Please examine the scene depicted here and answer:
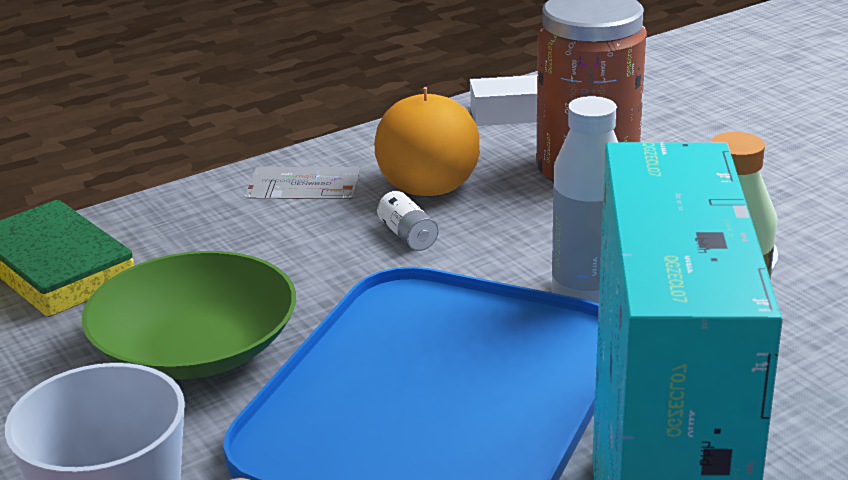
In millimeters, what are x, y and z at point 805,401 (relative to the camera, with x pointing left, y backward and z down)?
(-230, -806, 97)

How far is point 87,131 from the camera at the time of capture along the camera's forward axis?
3.116 meters

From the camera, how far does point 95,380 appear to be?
0.717m

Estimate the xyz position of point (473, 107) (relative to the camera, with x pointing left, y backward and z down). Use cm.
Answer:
(-4.3, -116.5, -11.5)

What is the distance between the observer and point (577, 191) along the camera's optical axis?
2.816 feet

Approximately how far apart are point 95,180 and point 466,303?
83.85 inches

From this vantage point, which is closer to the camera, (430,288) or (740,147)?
(740,147)

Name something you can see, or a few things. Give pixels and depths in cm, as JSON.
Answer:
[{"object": "bottle", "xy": [581, 198], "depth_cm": 86.0}, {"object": "bowl", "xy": [190, 312], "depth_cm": 90.5}]

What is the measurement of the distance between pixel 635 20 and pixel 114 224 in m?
0.423

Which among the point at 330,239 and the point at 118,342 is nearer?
the point at 118,342

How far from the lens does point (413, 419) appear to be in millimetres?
798

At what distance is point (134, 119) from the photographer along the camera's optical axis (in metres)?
3.166

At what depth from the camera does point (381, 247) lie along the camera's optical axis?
3.220 feet

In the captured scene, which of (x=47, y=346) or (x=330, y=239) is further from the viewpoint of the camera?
(x=330, y=239)

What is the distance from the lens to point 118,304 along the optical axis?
887 millimetres

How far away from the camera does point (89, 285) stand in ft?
3.029

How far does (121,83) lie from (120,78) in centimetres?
3.4

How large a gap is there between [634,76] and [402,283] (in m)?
0.244
